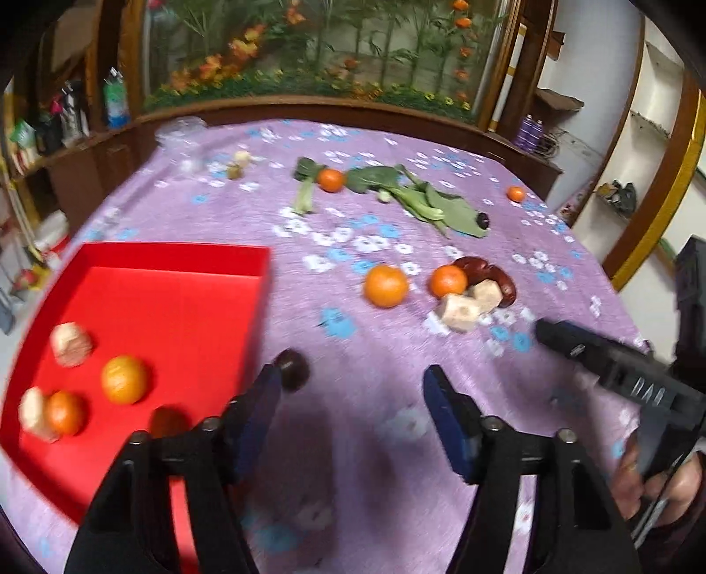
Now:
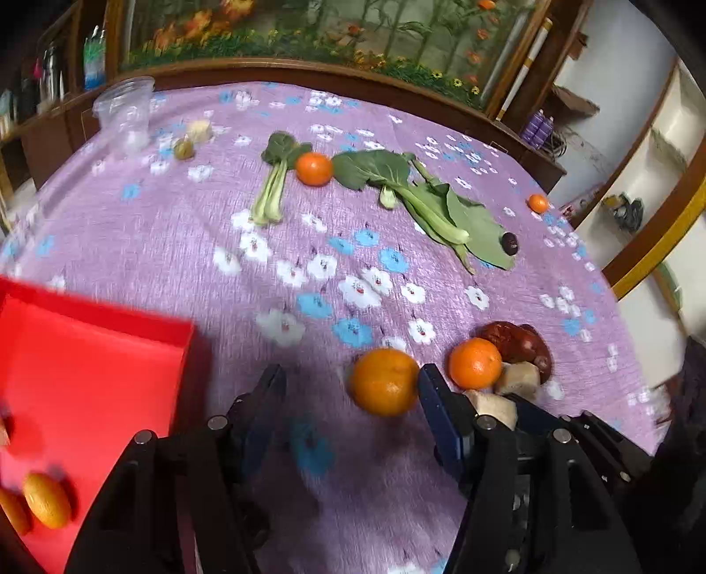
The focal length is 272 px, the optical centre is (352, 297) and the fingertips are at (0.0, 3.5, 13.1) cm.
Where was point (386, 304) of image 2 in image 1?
[385, 253]
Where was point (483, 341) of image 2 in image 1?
[453, 266]
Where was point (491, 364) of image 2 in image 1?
[458, 279]
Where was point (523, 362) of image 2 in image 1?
[486, 280]
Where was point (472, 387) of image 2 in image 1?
[444, 292]
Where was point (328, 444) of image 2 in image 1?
[351, 321]
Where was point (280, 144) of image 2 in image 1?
[305, 166]
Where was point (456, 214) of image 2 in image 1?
[434, 200]
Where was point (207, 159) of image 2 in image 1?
[252, 178]
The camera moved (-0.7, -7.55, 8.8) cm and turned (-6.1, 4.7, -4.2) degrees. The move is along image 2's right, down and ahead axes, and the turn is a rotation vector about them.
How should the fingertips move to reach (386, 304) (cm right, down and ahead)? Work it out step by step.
In image 1: (385, 253)
Lens distortion: small
With the camera's turn undone = (385, 253) rotated by (6.1, -4.7, 4.2) degrees = (367, 225)
Parallax in y = 225 − 304 = -79 px
Pixels from centre = 225 − 297 = -72 px
Depth = (focal length × move down − pixels from centre × move ahead) / parallax = (272 × (-7.55) − (-72) × 8.8) / (-79) = (-2053.6 − (-633.6)) / (-79) = -1420 / (-79) = 18.0 cm
Right of the camera = (x − centre x) × depth / focal length = (386 − 352) × 18.0 / 272 = 2.2 cm
Down from the camera = (y − centre y) × depth / focal length = (304 − 297) × 18.0 / 272 = 0.5 cm
Offset = (right, down, depth) − fingertips = (2.2, 0.5, 18.0) − (0.0, 3.5, 13.1) = (2.2, -3.0, 4.9) cm
Between the fingers? no
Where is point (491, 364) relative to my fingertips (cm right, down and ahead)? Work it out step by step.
In image 1: (458, 279)
Lens distortion: too large to triangulate
Depth by eye ≈ 13.9 cm
Right of the camera ≈ 8.1 cm
Down from the camera ≈ 3.9 cm
Offset = (right, down, depth) − fingertips = (8.1, 3.9, 13.9) − (0.0, 3.5, 13.1) = (8.1, 0.4, 0.8) cm
Between the fingers? no
